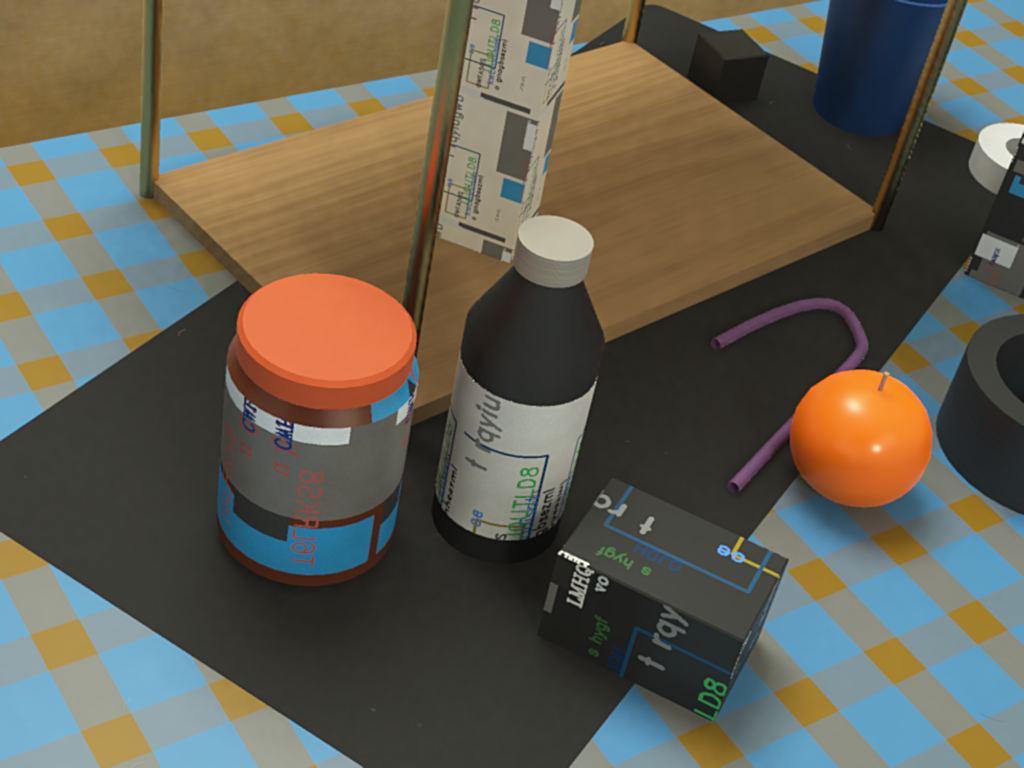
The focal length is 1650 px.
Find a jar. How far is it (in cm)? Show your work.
Pixel: (315, 428)
Opposite edges: (298, 584), (332, 275)
Size in the image = sqrt((332 - 298)**2 + (584 - 275)**2) = 311 px
True size ~ 12.9 cm
Depth = focal length * true size / size in the image = 1650 * 12.9 / 311 = 68.4 cm
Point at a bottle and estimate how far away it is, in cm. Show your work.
Pixel: (520, 399)
Opposite edges: (455, 375), (590, 402)
Size in the image = sqrt((590 - 455)**2 + (402 - 375)**2) = 138 px
True size ~ 5.7 cm
Depth = focal length * true size / size in the image = 1650 * 5.7 / 138 = 68.2 cm
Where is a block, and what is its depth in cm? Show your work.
Pixel: (728, 65)
Opposite edges: (693, 55), (763, 74)
Size in the image = sqrt((763 - 693)**2 + (74 - 55)**2) = 73 px
True size ~ 4.6 cm
Depth = focal length * true size / size in the image = 1650 * 4.6 / 73 = 104.0 cm
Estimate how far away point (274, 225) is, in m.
0.867
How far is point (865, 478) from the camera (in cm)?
75.2
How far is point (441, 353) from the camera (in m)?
0.809
